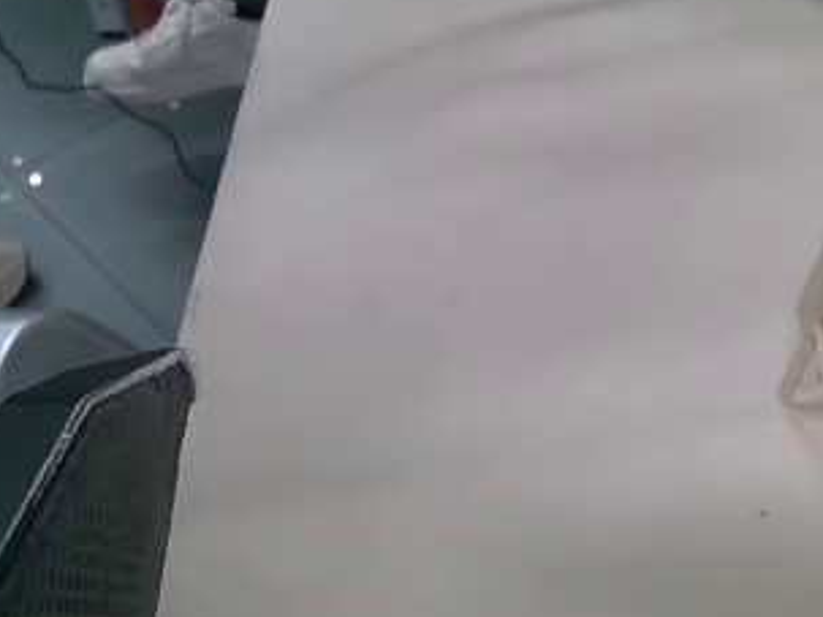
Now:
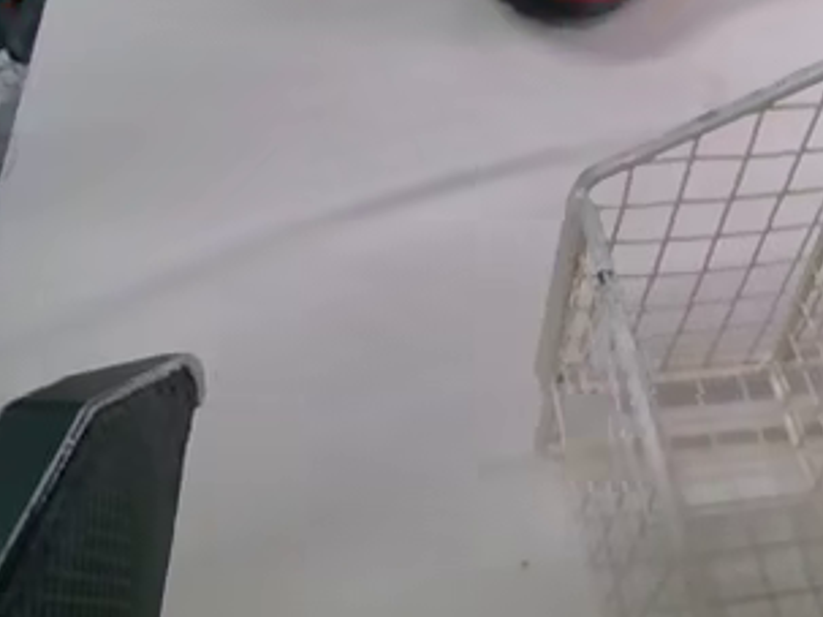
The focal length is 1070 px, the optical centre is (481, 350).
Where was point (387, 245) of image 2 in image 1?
[626, 182]
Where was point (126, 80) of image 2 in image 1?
[365, 2]
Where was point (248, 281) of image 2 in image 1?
[485, 208]
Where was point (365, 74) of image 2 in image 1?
[605, 7]
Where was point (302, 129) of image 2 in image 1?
[541, 59]
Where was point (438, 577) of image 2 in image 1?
[675, 521]
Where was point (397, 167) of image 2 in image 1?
[638, 102]
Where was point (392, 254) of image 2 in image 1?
[632, 190]
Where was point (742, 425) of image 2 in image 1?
out of view
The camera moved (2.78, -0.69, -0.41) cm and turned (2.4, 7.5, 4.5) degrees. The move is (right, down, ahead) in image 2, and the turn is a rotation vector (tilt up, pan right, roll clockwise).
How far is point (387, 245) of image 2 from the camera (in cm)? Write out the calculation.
Match in image 1: (626, 182)
Lens distortion: small
With the camera's turn undone = (626, 182) rotated by (-2.4, -7.5, -4.5) degrees = (473, 224)
Shift in x = 473 - 387 = 86 px
Pixels from centre = 473 - 481 = -8 px
Depth = (focal length * move right - pixels from centre * move ahead) / shift = (1070 * 2.78 - (-8) * (-0.41)) / 86 = (2974.6 - 3.28) / 86 = 2971.32 / 86 = 34.6 cm
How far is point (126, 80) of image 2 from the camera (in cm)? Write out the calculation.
Match in image 1: (365, 2)
Lens distortion: small
With the camera's turn undone = (365, 2) rotated by (-2.4, -7.5, -4.5) degrees = (197, 59)
Shift in x = 197 - 126 = 71 px
Pixels from centre = 197 - 481 = -284 px
Depth = (focal length * move right - pixels from centre * move ahead) / shift = (1070 * 2.78 - (-284) * (-0.41)) / 71 = (2974.6 - 116.44) / 71 = 2858.16 / 71 = 40.3 cm
